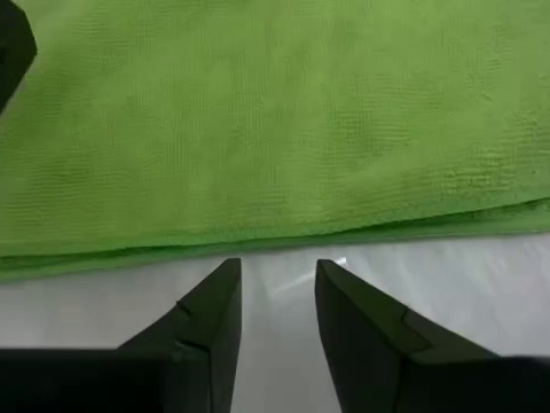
<question>Give me the direct distance from the surface at (95, 139) to the surface at (59, 295). Use cm.</question>
<answer>~6.5 cm</answer>
<question>How far off is the surface at (386, 109) from whoever took this picture? Use cm.</question>
<answer>~14.7 cm</answer>
<question>Tell me if the surface at (466, 101) is nearer to the camera than 20 cm. Answer yes or no.</question>
<answer>yes</answer>
<question>Depth reading at the surface at (472, 115)? Use cm.</question>
<answer>~14.3 cm</answer>
